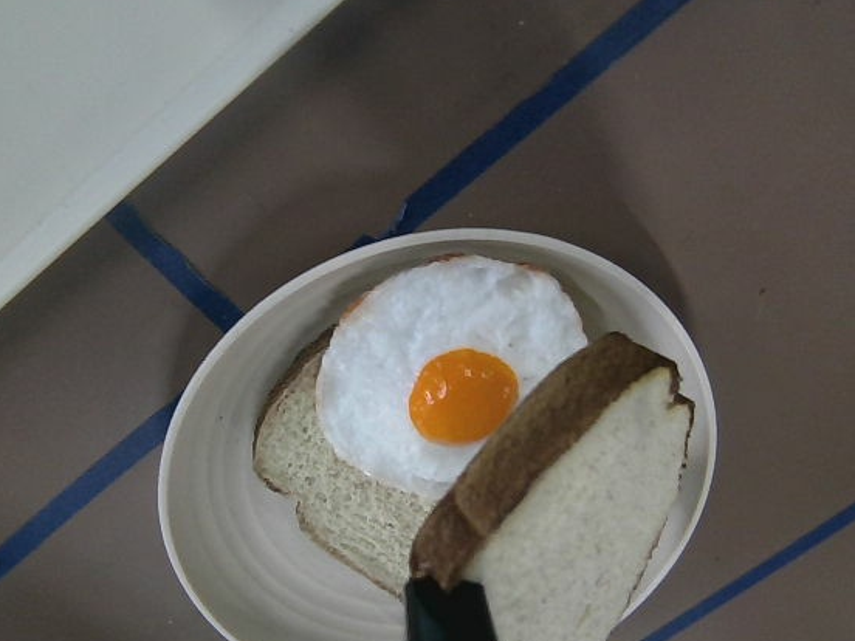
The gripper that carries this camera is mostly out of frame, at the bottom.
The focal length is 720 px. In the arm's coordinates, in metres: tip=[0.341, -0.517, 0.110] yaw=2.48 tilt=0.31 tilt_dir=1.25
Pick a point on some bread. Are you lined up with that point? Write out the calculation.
Bread: at (550, 521)
Spot straight below the gripper: (396, 436)
Gap right in the picture ~ 0.025 m
Gap up in the picture ~ 0.020 m, ignoring height (the point only appears below the landing spot because of the viewpoint)
Picture right, in the arm's axes = (cos(yaw), sin(yaw)) = (cos(2.48), sin(2.48)) = (-0.789, 0.614)
Picture up, in the arm's axes = (-sin(yaw), cos(yaw)) = (-0.614, -0.789)
Move = gap right * picture right + gap up * picture up = 0.025 * (-0.789, 0.614) + 0.020 * (-0.614, -0.789) = (-0.032, 0.000) m
Target = tip + move = (0.341, -0.517) + (-0.032, 0.000) = (0.309, -0.517) m
Length of the move = sqrt((-0.032)**2 + 0.000**2) = 0.032 m
Lined up (within 0.02 m)? 0.032 >= 0.02, so no
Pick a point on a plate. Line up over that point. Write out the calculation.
Plate: at (288, 606)
Spot straight below the gripper: (396, 436)
Gap right in the picture ~ -0.043 m
Gap up in the picture ~ -0.083 m
Picture right, in the arm's axes = (cos(yaw), sin(yaw)) = (cos(2.48), sin(2.48)) = (-0.789, 0.614)
Picture up, in the arm's axes = (-sin(yaw), cos(yaw)) = (-0.614, -0.789)
Move = gap right * picture right + gap up * picture up = -0.043 * (-0.789, 0.614) + (-0.083) * (-0.614, -0.789) = (0.085, 0.039) m
Target = tip + move = (0.341, -0.517) + (0.085, 0.039) = (0.426, -0.478) m
Length of the move = sqrt(0.085**2 + 0.039**2) = 0.094 m
Already lined up (within 0.02 m)? 0.094 >= 0.02, so no
